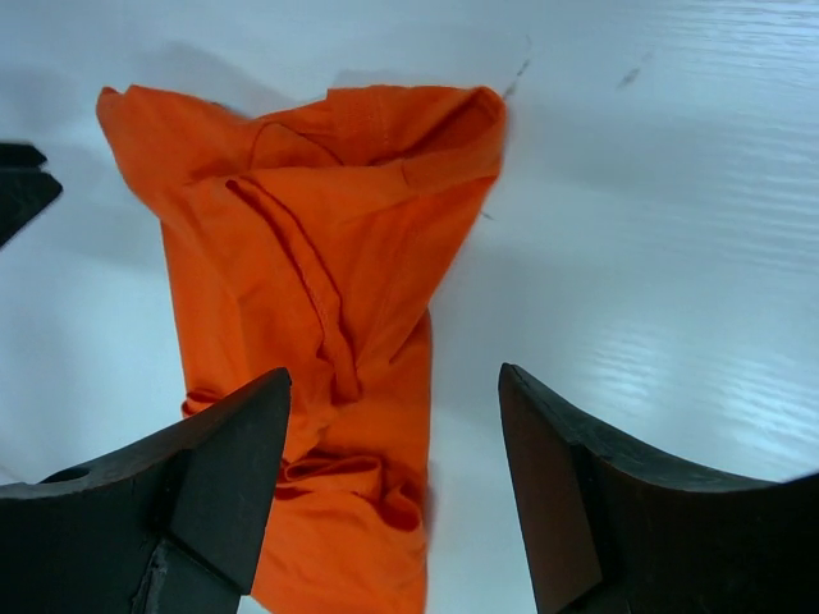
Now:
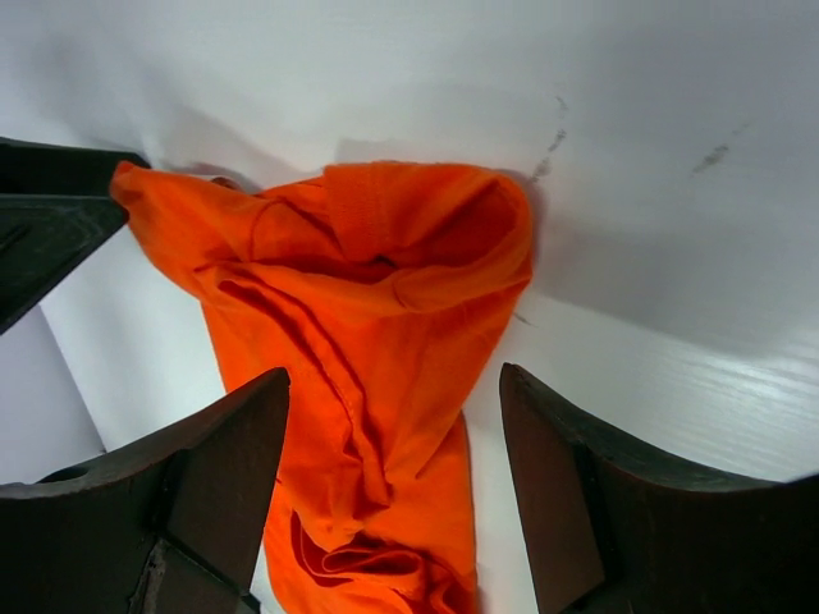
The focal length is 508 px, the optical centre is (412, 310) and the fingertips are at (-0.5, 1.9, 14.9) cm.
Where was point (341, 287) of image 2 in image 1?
[349, 174]
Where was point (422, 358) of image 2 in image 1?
[401, 254]
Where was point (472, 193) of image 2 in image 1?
[461, 102]
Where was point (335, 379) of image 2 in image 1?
[314, 287]
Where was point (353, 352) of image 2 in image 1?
[335, 257]
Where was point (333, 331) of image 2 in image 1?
[316, 240]
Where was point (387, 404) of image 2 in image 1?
[362, 304]
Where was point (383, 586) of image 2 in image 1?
[342, 490]
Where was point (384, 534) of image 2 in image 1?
[348, 436]
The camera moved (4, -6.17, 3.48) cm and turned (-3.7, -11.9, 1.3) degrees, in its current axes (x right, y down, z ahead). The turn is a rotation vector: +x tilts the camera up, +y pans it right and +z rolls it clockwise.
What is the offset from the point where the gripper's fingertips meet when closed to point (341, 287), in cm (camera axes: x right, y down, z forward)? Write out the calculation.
Same point in image 1: (349, 174)
Lens distortion: small
Corrected for the turn = (349, 174) rotated by (3.7, 11.9, -1.3) degrees = (451, 139)
Shift in y = 139 - 287 = -148 px
Pixels from centre = 139 - 310 = -171 px
Depth = (focal length * move down - pixels from centre * move ahead) / shift = (508 * (-6.17) - (-171) * 3.48) / (-148) = (-3134.36 - (-595.08)) / (-148) = -2539.28 / (-148) = 17.2 cm
Right of the camera = (x - centre x) * depth / focal length = (341 - 412) * 17.2 / 508 = -2.4 cm
Down from the camera = (y - centre y) * depth / focal length = (287 - 310) * 17.2 / 508 = -0.8 cm
Offset = (right, down, depth) - fingertips = (-2.4, -0.8, 17.2) - (-0.5, 1.9, 14.9) = (-1.9, -2.7, 2.3) cm
Between the fingers? no
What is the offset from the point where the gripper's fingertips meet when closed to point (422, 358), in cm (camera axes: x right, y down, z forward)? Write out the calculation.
Same point in image 1: (401, 254)
Lens distortion: small
Corrected for the turn = (401, 254) rotated by (3.7, 11.9, -1.3) degrees = (506, 218)
Shift in y = 218 - 358 = -140 px
Pixels from centre = 218 - 310 = -92 px
Depth = (focal length * move down - pixels from centre * move ahead) / shift = (508 * (-6.17) - (-92) * 3.48) / (-140) = (-3134.36 - (-320.16)) / (-140) = -2814.2 / (-140) = 20.1 cm
Right of the camera = (x - centre x) * depth / focal length = (422 - 412) * 20.1 / 508 = 0.4 cm
Down from the camera = (y - centre y) * depth / focal length = (358 - 310) * 20.1 / 508 = 1.9 cm
Offset = (right, down, depth) - fingertips = (0.4, 1.9, 20.1) - (-0.5, 1.9, 14.9) = (0.9, 0.0, 5.2) cm
Between the fingers? no
